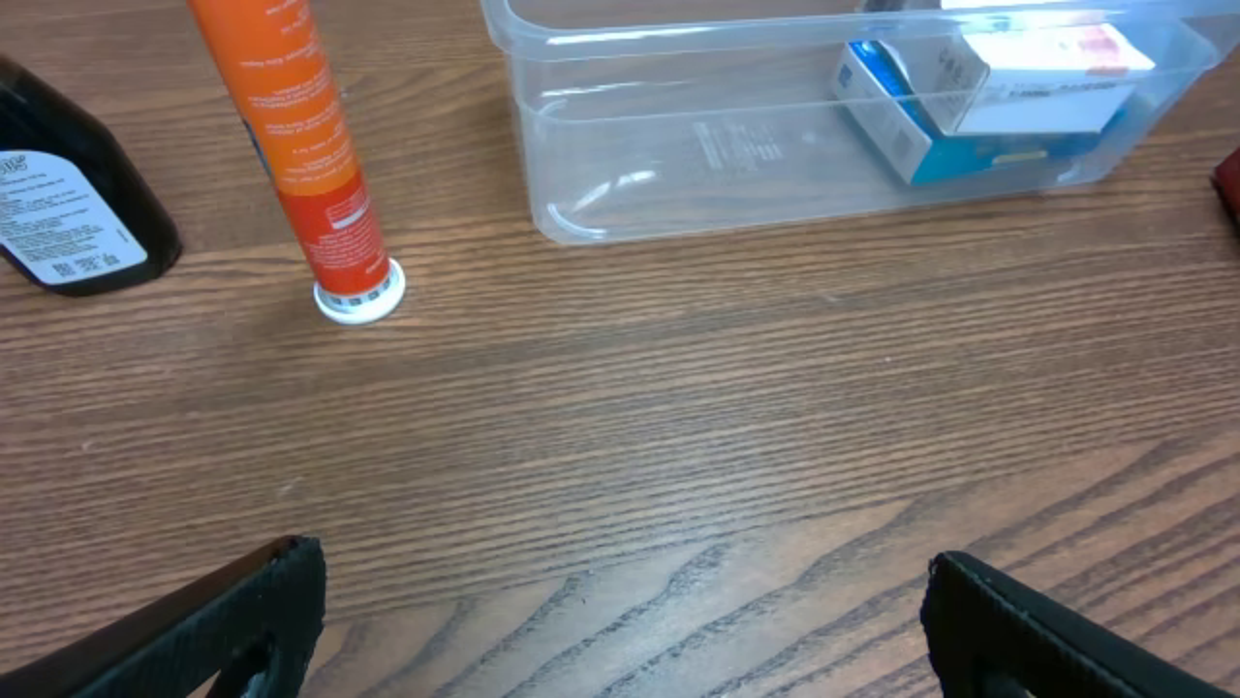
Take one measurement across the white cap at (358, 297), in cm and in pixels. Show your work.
True span ≈ 3.2 cm
Edge pixels: (322, 310), (405, 282)
Span in pixels = √((405 − 322)² + (310 − 282)²) = 88 px
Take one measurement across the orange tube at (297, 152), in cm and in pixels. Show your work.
True span ≈ 2.6 cm
Edge pixels: (266, 167), (347, 131)
Span in pixels = √((347 − 266)² + (167 − 131)²) = 89 px
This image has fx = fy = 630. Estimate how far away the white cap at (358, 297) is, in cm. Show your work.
Depth = focal length × true span / span in pixels = 630 × 3.2 / 88 = 22.9 cm
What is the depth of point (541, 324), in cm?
24.7
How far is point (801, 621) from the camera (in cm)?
18.8
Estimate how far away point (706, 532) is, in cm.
20.3
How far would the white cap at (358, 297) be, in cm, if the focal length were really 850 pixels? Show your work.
Depth = focal length × true span / span in pixels = 850 × 3.2 / 88 = 30.9 cm
